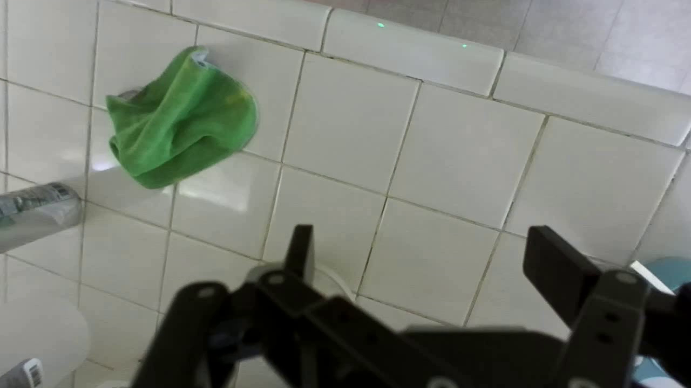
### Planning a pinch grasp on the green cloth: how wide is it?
That'd be about 10.1 cm.

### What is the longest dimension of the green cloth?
Looks like 14.4 cm.

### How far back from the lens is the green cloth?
Looks like 40.0 cm.

